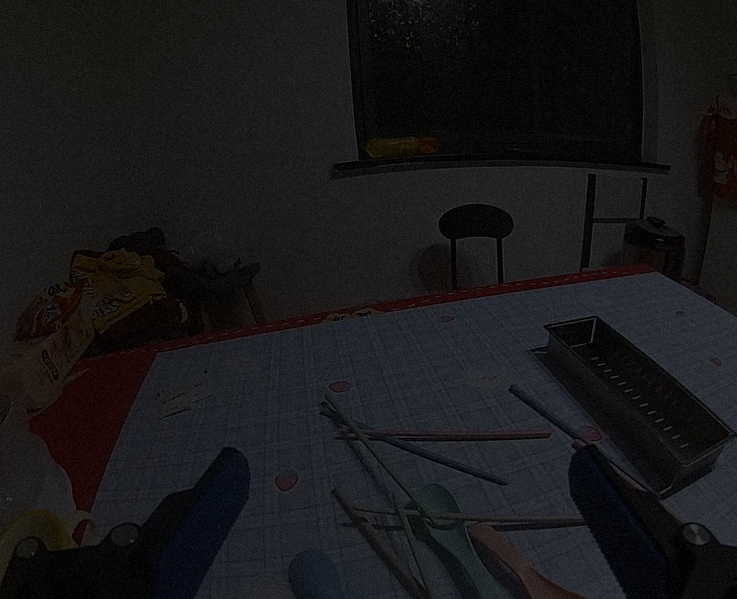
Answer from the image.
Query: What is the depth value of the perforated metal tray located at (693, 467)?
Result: approximately 261 millimeters
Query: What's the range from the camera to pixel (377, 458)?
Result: approximately 375 millimeters
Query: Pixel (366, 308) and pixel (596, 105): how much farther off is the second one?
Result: approximately 776 millimeters
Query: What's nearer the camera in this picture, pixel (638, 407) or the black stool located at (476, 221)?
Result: pixel (638, 407)
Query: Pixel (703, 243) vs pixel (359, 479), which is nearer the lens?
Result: pixel (359, 479)
